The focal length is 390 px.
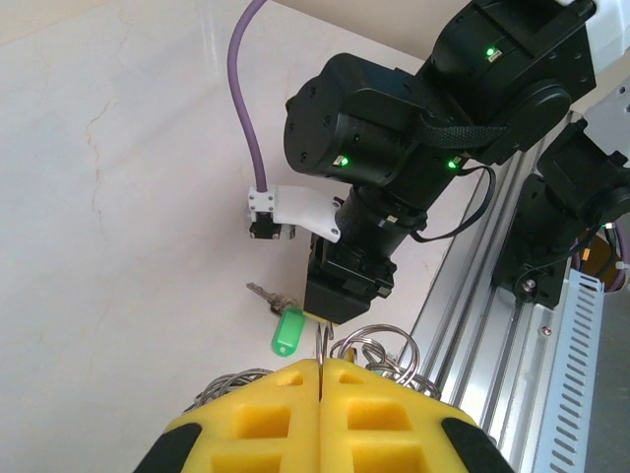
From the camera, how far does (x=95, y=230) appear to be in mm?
406

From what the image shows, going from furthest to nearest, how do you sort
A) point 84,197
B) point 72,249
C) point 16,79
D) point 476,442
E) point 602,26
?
point 16,79 > point 84,197 > point 72,249 > point 602,26 > point 476,442

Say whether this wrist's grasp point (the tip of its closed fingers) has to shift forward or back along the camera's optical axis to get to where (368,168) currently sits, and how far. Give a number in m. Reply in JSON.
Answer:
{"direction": "forward", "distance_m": 0.138}

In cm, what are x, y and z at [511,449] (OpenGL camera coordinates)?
(16.7, -18.3, -32.7)

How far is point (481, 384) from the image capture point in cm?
35.9

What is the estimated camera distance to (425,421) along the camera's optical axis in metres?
0.064

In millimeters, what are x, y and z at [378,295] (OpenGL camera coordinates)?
(50, -47, -306)

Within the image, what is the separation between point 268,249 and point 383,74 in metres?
0.239

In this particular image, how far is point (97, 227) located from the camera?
40.8 cm

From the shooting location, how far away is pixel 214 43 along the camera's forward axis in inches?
25.07

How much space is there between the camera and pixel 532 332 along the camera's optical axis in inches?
15.51

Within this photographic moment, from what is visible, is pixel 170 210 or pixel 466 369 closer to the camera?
pixel 466 369

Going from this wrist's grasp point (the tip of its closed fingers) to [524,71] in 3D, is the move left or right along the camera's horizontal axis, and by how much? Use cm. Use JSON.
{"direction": "right", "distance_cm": 10.8}

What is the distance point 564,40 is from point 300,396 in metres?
0.219

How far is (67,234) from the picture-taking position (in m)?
0.399

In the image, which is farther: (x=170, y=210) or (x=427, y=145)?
(x=170, y=210)

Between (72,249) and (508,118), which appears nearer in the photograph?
(508,118)

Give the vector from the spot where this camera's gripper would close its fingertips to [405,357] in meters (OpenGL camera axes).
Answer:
(0.083, -0.079, -0.271)

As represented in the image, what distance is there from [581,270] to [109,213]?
540 millimetres

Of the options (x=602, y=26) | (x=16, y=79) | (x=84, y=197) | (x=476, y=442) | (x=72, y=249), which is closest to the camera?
(x=476, y=442)

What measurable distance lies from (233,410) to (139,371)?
30.5cm

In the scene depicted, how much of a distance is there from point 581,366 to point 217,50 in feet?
2.137

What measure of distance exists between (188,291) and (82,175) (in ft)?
0.670

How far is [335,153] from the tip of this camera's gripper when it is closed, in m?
0.146

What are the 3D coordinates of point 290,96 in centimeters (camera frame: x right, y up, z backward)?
(-3.7, 20.9, -57.8)

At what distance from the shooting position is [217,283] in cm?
38.6

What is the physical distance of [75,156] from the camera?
18.19 inches
